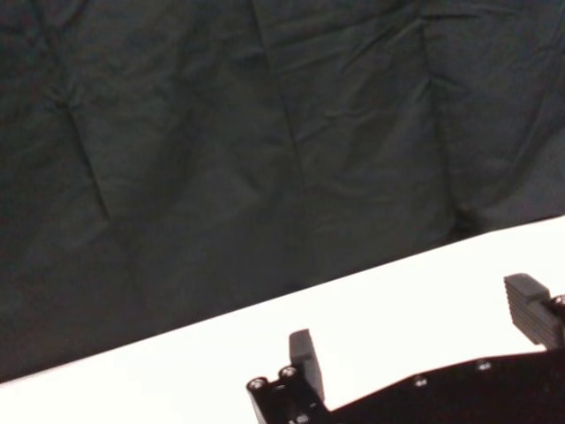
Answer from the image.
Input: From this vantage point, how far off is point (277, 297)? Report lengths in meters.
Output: 0.604 meters.
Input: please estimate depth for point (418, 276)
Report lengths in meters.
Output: 0.555 meters.
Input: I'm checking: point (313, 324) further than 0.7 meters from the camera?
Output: No.
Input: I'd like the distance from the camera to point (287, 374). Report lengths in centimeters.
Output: 16.6 centimeters.
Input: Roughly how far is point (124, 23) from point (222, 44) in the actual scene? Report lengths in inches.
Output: 3.5 inches.
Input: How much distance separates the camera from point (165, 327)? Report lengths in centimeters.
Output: 58.7 centimeters.
